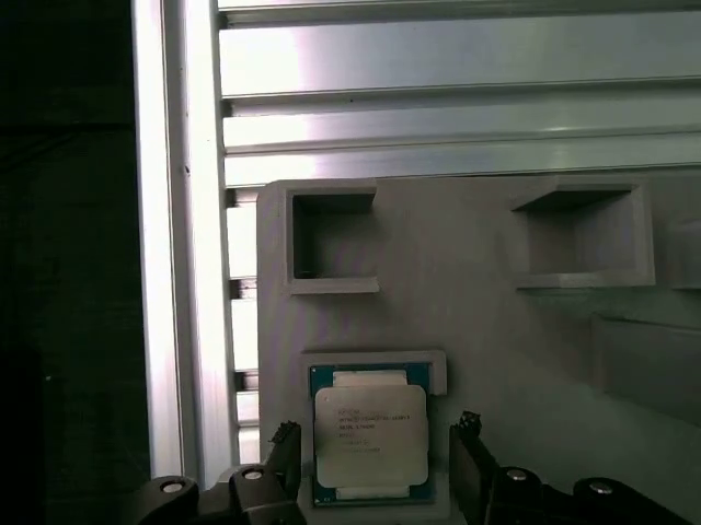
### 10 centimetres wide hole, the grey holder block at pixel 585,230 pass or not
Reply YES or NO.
YES.

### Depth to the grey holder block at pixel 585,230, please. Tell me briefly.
Roughly 17.5 centimetres.

